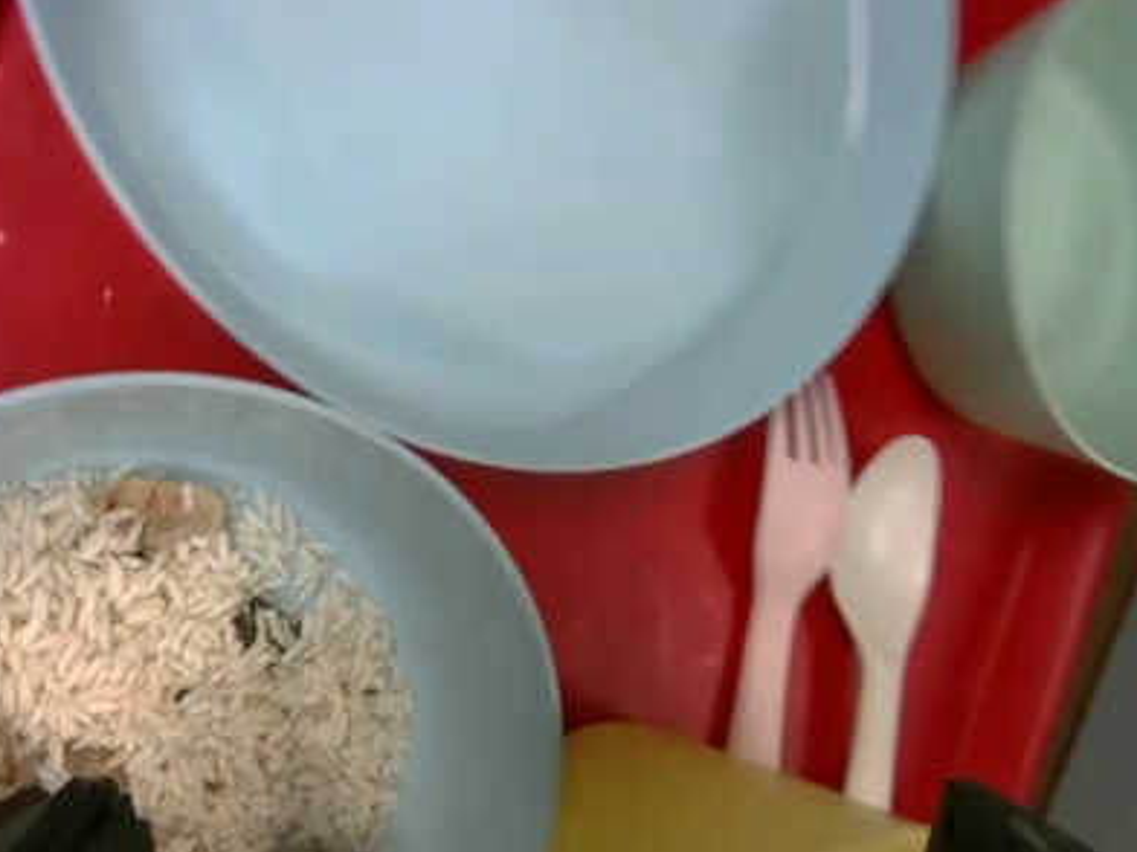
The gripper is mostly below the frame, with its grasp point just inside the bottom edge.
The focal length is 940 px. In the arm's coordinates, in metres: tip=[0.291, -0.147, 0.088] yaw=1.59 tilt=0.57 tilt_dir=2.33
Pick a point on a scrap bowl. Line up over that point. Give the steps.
Scrap bowl: at (445, 592)
Spot straight below the gripper: (326, 636)
Gap right in the image ≈ 0.018 m
Gap up in the image ≈ 0.010 m
Image right, in the arm's axes = (cos(yaw), sin(yaw)) = (cos(1.59), sin(1.59)) = (-0.019, 1.000)
Image up, in the arm's axes = (-sin(yaw), cos(yaw)) = (-1.000, -0.019)
Move = gap right · image right + gap up · image up = 0.018 · (-0.019, 1.000) + 0.010 · (-1.000, -0.019) = (-0.010, 0.018) m
New position = tip + move = (0.291, -0.147) + (-0.010, 0.018) = (0.281, -0.129) m
Distance to move = √((-0.010)² + 0.018²) = 0.021 m
Lined up already (within 0.02 m)? 0.021 ≥ 0.02, so no
